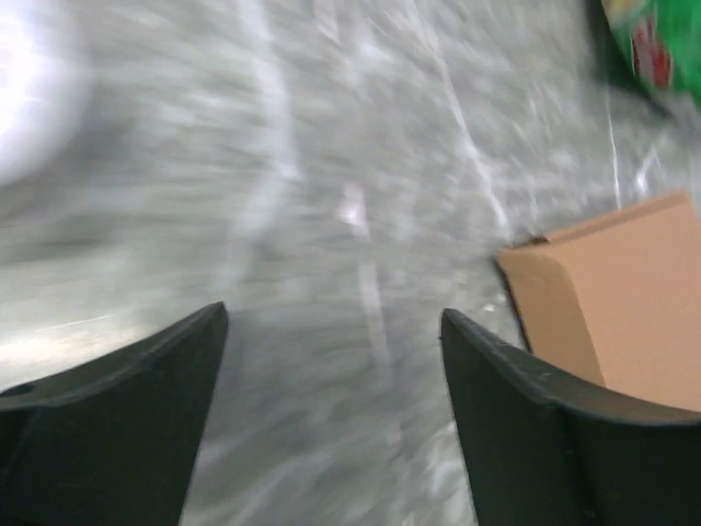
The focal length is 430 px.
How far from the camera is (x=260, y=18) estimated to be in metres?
0.21

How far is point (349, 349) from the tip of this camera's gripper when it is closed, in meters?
0.05

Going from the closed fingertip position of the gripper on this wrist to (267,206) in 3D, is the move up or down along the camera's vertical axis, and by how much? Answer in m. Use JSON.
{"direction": "up", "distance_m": 0.045}

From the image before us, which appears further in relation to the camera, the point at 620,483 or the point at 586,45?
the point at 586,45

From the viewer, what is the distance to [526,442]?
78mm

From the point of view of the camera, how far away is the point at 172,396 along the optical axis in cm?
10.7

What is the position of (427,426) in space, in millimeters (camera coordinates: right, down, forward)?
(38, 77, 204)

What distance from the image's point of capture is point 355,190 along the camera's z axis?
214 millimetres

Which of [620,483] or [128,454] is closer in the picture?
[620,483]

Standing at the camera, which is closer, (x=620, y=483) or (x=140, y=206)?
(x=620, y=483)

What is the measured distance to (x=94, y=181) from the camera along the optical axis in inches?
6.65

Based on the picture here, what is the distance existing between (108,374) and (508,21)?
315 mm

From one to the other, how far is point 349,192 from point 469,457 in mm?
135

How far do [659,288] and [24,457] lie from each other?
0.28 m

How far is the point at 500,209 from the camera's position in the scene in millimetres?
249

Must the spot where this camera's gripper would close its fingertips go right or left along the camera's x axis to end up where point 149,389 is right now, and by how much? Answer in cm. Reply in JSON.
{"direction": "left", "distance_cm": 3.9}

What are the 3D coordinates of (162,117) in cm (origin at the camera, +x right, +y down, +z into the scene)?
(-8.1, -6.4, 18.4)

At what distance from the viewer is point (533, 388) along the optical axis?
8.0 cm

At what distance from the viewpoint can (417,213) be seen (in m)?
0.23

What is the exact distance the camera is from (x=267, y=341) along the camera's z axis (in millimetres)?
183

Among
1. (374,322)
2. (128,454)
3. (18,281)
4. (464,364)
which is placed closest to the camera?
(128,454)

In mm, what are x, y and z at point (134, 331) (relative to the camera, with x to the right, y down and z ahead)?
(-83, 25, 164)

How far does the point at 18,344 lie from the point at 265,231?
0.327 feet

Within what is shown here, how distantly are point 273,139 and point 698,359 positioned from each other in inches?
10.25

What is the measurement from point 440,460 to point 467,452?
0.312 feet

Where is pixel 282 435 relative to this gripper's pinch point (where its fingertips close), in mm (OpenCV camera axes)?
(-22, 53, 28)

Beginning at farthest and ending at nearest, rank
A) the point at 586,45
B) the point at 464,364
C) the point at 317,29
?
the point at 586,45 > the point at 317,29 > the point at 464,364
